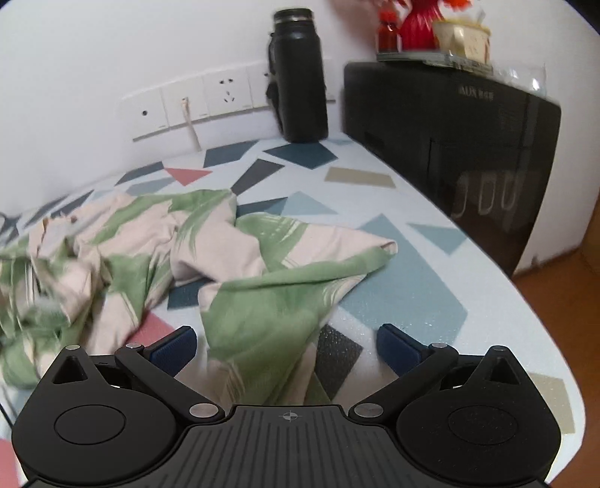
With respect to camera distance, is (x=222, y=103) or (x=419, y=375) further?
(x=222, y=103)

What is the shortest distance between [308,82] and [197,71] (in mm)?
228

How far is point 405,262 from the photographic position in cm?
20.9

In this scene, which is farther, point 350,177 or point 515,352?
point 350,177

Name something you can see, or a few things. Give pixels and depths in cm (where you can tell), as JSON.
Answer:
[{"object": "black cabinet", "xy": [469, 149], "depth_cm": 27.5}, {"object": "black flask", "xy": [297, 74], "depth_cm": 39.9}, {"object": "wall sockets", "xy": [210, 99], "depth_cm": 47.9}, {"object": "red vase", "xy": [415, 23]}]

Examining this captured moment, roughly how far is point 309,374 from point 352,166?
1.017 ft

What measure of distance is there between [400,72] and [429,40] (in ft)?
0.53

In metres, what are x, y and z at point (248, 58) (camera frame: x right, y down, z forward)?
(-0.075, -0.400, 0.443)

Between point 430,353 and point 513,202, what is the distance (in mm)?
499

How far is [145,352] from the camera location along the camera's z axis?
0.09 metres

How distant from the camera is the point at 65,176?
49.3 centimetres

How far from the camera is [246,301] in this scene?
169mm

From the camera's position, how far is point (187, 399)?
2.43 inches

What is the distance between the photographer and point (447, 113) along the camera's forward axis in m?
0.25

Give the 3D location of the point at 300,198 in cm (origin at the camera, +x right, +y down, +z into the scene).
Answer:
(1.6, -7.2, 31.1)

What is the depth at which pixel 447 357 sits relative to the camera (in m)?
0.08

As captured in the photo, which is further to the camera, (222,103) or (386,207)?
(222,103)

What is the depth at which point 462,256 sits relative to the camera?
206 millimetres
